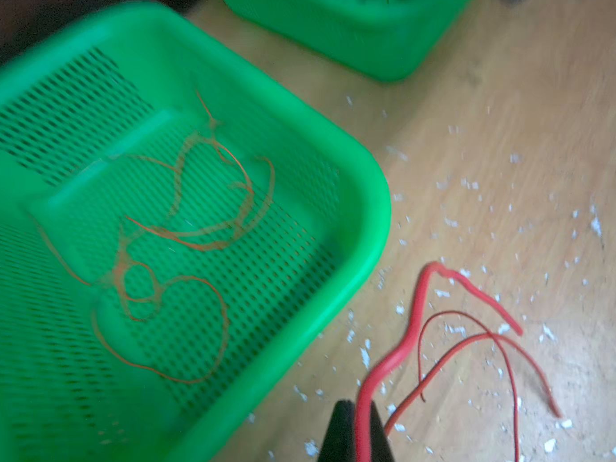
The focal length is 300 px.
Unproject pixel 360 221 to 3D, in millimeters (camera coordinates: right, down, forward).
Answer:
(35, -5, 191)

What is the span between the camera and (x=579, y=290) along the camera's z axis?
0.673ft

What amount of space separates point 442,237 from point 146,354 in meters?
0.271

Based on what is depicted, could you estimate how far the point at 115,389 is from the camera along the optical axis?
251 millimetres

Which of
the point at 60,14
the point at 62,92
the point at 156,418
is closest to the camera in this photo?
the point at 156,418

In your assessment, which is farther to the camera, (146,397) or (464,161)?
(464,161)

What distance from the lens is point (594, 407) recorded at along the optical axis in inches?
6.88

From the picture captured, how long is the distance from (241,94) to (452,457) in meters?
0.303

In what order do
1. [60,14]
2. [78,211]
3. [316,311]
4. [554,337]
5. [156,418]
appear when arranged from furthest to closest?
[60,14], [78,211], [156,418], [554,337], [316,311]

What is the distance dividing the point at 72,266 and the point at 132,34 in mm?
217

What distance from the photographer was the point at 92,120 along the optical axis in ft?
1.137

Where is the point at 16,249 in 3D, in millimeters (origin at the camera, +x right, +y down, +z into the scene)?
(-254, 17, 305)

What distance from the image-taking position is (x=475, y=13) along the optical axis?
0.352m

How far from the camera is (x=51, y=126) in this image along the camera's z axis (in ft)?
1.084

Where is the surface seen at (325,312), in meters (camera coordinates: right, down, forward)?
(0.010, 0.041, 0.158)

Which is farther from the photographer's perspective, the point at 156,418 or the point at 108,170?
the point at 108,170

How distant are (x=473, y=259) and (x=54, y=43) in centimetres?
41.4

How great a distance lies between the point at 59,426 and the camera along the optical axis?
20.5cm

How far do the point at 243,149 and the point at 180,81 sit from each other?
98 mm

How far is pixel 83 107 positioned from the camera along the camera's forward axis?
0.337m

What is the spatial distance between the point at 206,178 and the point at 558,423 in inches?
14.29

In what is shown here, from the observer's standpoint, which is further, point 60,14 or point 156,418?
point 60,14

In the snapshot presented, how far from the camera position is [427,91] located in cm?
32.3
